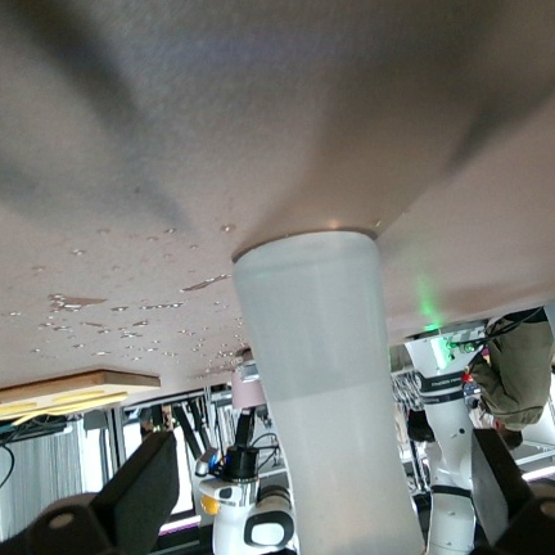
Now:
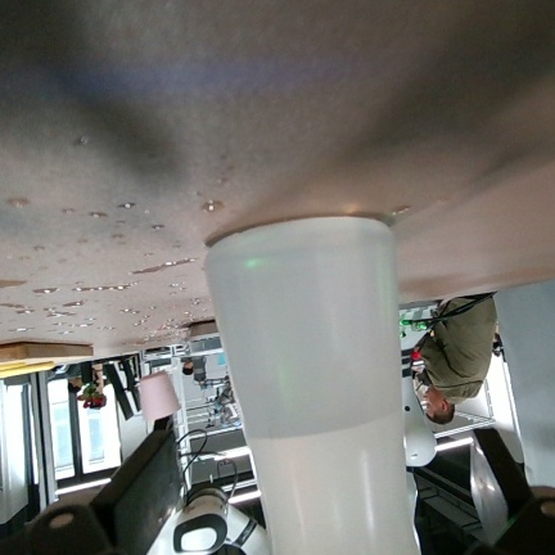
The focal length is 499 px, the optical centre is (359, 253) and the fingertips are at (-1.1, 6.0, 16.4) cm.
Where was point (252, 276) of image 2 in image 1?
[265, 286]
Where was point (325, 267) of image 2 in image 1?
[318, 277]
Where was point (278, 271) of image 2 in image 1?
[283, 281]
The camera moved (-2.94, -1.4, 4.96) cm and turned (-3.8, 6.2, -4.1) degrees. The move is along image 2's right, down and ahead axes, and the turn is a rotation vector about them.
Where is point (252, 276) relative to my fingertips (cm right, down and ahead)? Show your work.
Match in image 1: (265, 286)
Lens distortion: small
Corrected for the turn = (265, 286) rotated by (3.8, -6.2, 4.1) degrees = (207, 244)
Parallax in x = 207 − 252 = -45 px
Pixels from centre = 207 − 359 = -152 px
Depth = (focal length × move right − pixels from centre × move ahead) ÷ parallax = (499 × (-2.94) − (-152) × 4.96) ÷ (-45) = (-1467.06 − (-753.92)) ÷ (-45) = -713.14 ÷ (-45) = 15.8 cm
Right of the camera = (x − centre x) × depth ÷ focal length = (252 − 359) × 15.8 ÷ 499 = -3.4 cm
Down from the camera = (y − centre y) × depth ÷ focal length = (276 − 253) × 15.8 ÷ 499 = 0.7 cm
From the fingertips = (right, down, depth) − fingertips = (-3.4, 0.7, 15.8) − (-1.1, 6.0, 16.4) = (-2.3, -5.3, -0.6) cm
Between the fingers? no
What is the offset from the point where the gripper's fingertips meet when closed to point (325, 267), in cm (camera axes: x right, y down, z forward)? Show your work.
Match in image 1: (318, 277)
Lens distortion: small
Corrected for the turn = (318, 277) rotated by (3.8, -6.2, 4.1) degrees = (263, 239)
Parallax in x = 263 − 325 = -62 px
Pixels from centre = 263 − 359 = -96 px
Depth = (focal length × move right − pixels from centre × move ahead) ÷ parallax = (499 × (-2.94) − (-96) × 4.96) ÷ (-62) = (-1467.06 − (-476.16)) ÷ (-62) = -990.9 ÷ (-62) = 16.0 cm
Right of the camera = (x − centre x) × depth ÷ focal length = (325 − 359) × 16.0 ÷ 499 = -1.1 cm
Down from the camera = (y − centre y) × depth ÷ focal length = (267 − 253) × 16.0 ÷ 499 = 0.4 cm
From the fingertips = (right, down, depth) − fingertips = (-1.1, 0.4, 16.0) − (-1.1, 6.0, 16.4) = (0.0, -5.6, -0.4) cm
Between the fingers? no
